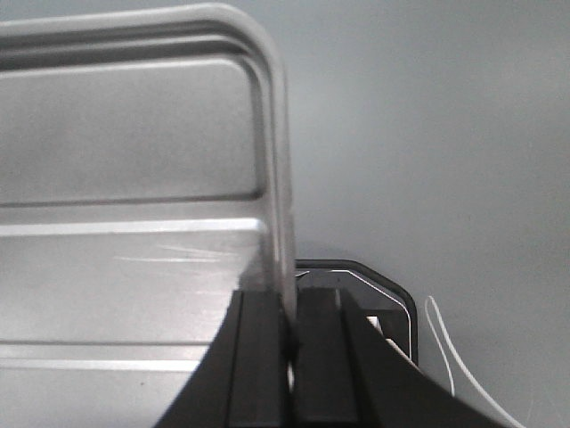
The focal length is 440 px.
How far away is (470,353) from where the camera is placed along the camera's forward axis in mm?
962

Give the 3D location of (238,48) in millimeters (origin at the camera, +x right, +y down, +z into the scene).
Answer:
(-13, -42, 122)

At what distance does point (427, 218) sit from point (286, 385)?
3.107 ft

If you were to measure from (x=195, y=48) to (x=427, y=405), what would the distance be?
10.4 centimetres

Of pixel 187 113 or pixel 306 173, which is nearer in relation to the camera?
pixel 187 113

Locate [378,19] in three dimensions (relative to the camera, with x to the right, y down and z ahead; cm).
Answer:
(21.7, -41.8, 102.8)

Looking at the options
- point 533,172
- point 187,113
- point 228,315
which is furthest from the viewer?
point 533,172

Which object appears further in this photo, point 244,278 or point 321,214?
point 321,214

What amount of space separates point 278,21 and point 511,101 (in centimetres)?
56.6

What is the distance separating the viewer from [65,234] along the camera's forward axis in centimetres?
15.3

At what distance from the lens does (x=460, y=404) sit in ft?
0.234

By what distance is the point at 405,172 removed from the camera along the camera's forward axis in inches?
31.27

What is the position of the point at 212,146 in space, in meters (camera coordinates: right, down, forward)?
(-0.022, -0.017, 0.138)

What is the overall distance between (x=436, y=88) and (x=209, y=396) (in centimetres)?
104.0

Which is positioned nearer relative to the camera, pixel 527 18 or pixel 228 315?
pixel 228 315

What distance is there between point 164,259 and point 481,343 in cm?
97.0

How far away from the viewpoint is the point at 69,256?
0.510 ft

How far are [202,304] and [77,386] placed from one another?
0.062 m

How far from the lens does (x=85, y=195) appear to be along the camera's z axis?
0.487 feet

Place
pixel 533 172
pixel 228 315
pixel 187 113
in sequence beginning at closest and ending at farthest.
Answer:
pixel 228 315 → pixel 187 113 → pixel 533 172

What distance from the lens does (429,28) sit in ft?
3.343

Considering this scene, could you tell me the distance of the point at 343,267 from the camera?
33.50 inches

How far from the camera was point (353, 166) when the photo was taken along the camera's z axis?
1005 mm
